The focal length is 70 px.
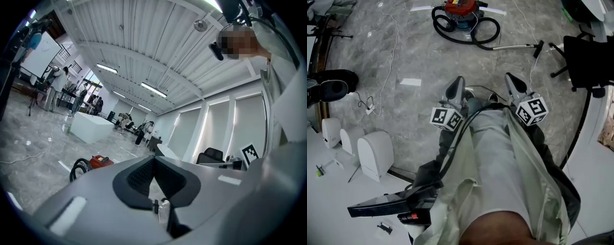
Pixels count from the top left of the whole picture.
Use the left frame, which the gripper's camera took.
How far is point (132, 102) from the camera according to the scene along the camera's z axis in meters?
5.107

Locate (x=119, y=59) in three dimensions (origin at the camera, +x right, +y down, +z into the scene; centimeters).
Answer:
(-132.0, -242.2, 217.2)

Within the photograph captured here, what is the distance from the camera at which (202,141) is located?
184.2 centimetres

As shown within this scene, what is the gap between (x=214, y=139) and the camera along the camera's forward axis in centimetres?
153.0

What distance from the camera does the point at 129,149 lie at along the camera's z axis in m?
2.547

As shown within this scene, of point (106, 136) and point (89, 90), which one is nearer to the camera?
point (106, 136)

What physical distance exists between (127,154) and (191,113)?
2.949 m

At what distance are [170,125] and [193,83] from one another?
2.445 m

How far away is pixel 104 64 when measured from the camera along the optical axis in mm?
2577

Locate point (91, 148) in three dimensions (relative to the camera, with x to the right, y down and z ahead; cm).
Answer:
(-142.8, 64.8, 131.8)

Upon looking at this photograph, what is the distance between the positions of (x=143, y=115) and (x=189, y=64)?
4.183 meters

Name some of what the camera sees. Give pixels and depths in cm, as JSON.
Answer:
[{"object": "vacuum cleaner", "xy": [98, 162], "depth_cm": 60.9}]

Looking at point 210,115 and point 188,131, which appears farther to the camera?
point 188,131

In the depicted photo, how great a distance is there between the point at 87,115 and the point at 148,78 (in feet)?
8.693

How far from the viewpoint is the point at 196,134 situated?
2.026m

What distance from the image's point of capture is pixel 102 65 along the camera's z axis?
2327mm

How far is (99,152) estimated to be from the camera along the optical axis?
1.373 meters

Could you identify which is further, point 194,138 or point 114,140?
point 114,140
